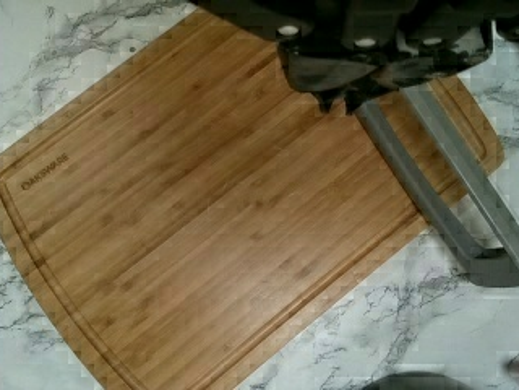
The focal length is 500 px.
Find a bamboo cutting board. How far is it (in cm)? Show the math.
Location: (224, 228)
Opposite edges: (53, 318), (325, 115)
Apparent span = sqrt((325 - 53)**2 + (318 - 115)**2) = 339 px
Real span ~ 30.3 cm
Distance from the camera = focal length * real span / apparent span = 500 * 30.3 / 339 = 44.7 cm
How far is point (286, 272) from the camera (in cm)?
44.0
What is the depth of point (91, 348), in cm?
43.6
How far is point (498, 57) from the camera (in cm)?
48.9
